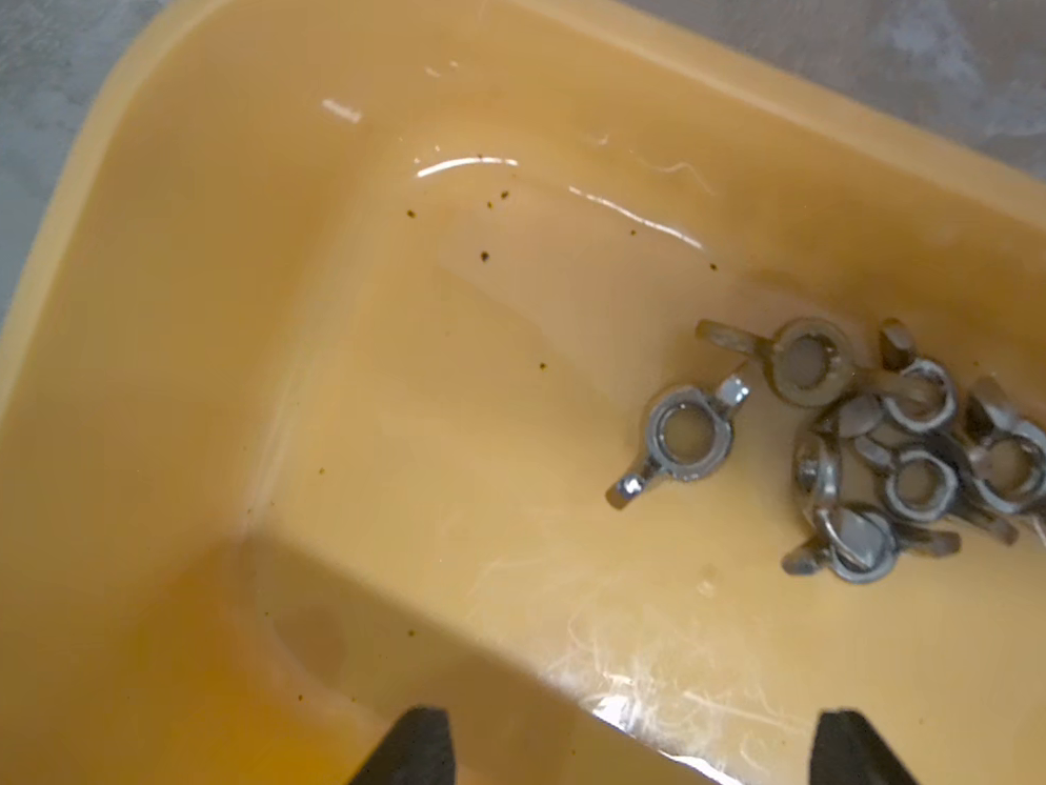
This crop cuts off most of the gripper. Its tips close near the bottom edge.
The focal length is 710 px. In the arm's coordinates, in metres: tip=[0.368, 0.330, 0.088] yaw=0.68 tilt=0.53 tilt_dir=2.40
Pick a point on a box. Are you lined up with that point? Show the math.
Box: at (125, 384)
Going straight down, the gripper lands at: (661, 607)
Error right in the image ≈ -0.098 m
Error up in the image ≈ 0.047 m
Image right, in the arm's axes = (cos(yaw), sin(yaw)) = (cos(0.68), sin(0.68)) = (0.778, 0.629)
Image up, in the arm's axes = (-sin(yaw), cos(yaw)) = (-0.629, 0.778)
Move = error right × image right + error up × image up = -0.098 × (0.778, 0.629) + 0.047 × (-0.629, 0.778) = (-0.106, -0.025) m
Target = tip + move = (0.368, 0.330) + (-0.106, -0.025) = (0.262, 0.305) m
Distance to move = √((-0.106)² + (-0.025)²) = 0.109 m
Lined up (within 0.02 m)? 0.109 ≥ 0.02, so no
